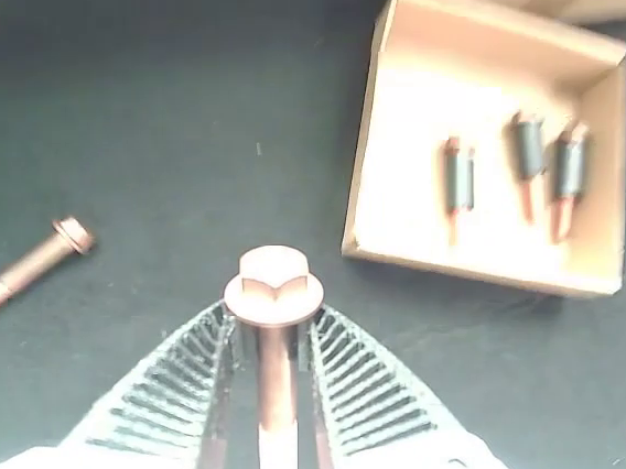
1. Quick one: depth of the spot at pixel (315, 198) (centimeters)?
28.4 cm.
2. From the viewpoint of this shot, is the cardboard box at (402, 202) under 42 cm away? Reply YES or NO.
YES.
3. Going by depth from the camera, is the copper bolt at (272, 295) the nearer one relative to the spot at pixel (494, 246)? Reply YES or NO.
YES.
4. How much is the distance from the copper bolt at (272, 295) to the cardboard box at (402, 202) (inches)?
7.4 in.
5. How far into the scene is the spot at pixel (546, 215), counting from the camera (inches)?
12.1 in.
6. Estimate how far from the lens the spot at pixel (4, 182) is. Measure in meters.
0.251 m.
